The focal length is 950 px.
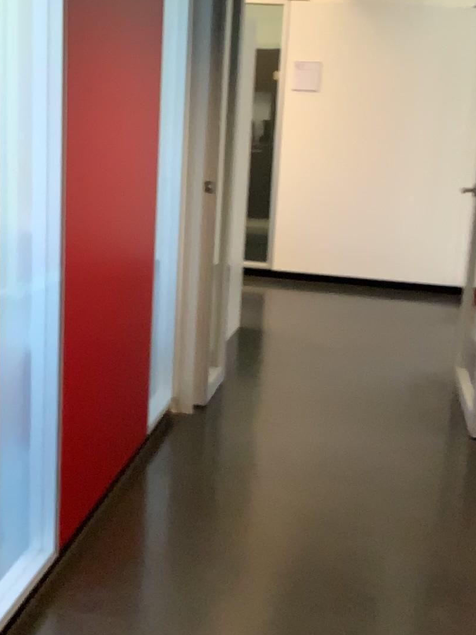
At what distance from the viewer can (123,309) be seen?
3472 millimetres

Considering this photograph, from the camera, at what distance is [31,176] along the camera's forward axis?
2.59 metres

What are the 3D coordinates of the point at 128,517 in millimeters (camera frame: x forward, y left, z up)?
(3376, 388, -707)

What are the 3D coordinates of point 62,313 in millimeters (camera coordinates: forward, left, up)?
(2822, 524, 12)

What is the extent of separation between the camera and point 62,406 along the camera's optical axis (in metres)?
2.90

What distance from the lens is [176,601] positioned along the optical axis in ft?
9.36

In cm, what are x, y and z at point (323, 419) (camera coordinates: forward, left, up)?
(442, -40, -48)

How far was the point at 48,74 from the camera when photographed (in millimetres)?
2635

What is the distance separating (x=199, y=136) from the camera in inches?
165

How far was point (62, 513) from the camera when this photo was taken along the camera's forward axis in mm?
3026

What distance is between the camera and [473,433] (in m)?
4.27

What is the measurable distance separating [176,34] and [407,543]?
221 centimetres

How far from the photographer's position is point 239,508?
349 cm
